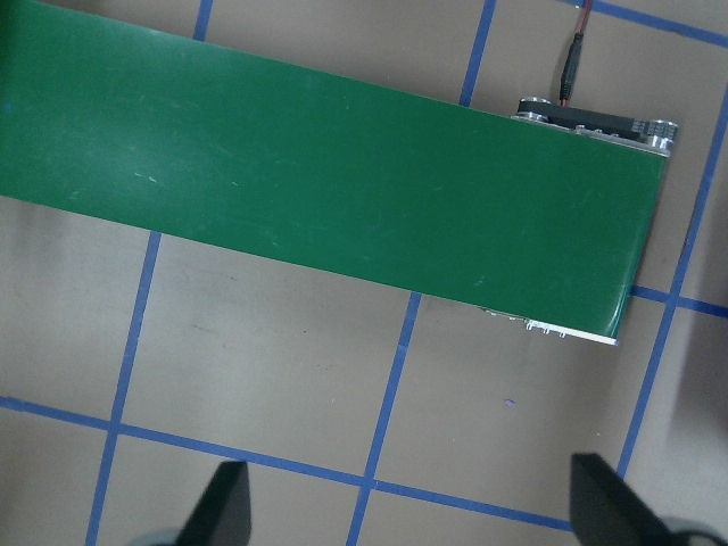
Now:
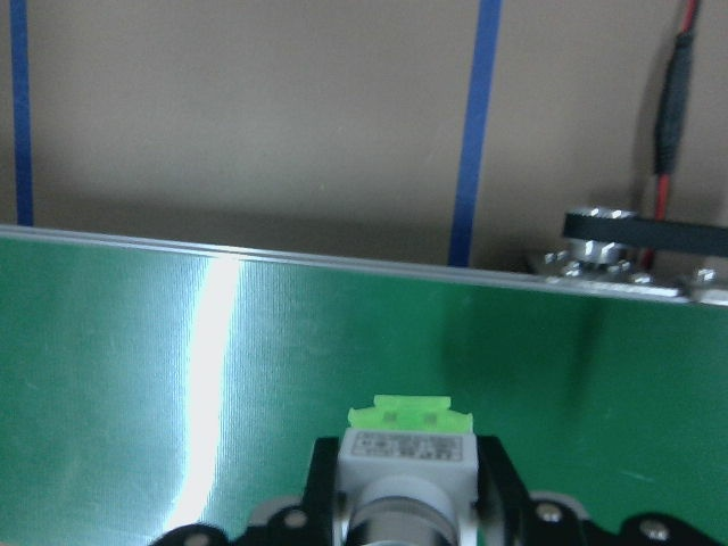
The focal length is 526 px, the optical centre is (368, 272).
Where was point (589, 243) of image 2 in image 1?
[530, 112]
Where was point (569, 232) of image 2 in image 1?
[521, 109]
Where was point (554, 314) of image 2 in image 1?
[514, 134]
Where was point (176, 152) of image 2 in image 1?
[304, 43]
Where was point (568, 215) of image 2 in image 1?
[521, 102]
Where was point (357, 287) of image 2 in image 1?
[424, 108]
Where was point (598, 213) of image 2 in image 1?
[539, 100]
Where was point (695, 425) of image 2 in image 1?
[570, 197]
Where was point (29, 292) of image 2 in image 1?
[237, 87]
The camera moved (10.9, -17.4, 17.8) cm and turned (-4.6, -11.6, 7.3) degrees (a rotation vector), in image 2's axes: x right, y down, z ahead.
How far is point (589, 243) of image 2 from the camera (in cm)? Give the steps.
In image 1: (530, 112)
Lens distortion: small
Without the rotation = (530, 112) rotated by (4.6, 11.6, -7.3) degrees = (635, 19)
Shift in y = 19 − 243 = -224 px
Pixels from centre = 19 − 272 = -253 px
Depth = (focal length × move down − pixels from centre × move ahead) / shift = (526 × (-17.4) − (-253) × 17.8) / (-224) = (-9152.4 − (-4503.4)) / (-224) = -4649 / (-224) = 20.8 cm
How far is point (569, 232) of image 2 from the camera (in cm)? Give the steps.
In image 1: (521, 109)
Lens distortion: small
Without the rotation = (521, 109) rotated by (4.6, 11.6, -7.3) degrees = (624, 18)
Shift in y = 18 − 232 = -214 px
Pixels from centre = 18 − 272 = -254 px
Depth = (focal length × move down − pixels from centre × move ahead) / shift = (526 × (-17.4) − (-254) × 17.8) / (-214) = (-9152.4 − (-4521.2)) / (-214) = -4631.2 / (-214) = 21.6 cm
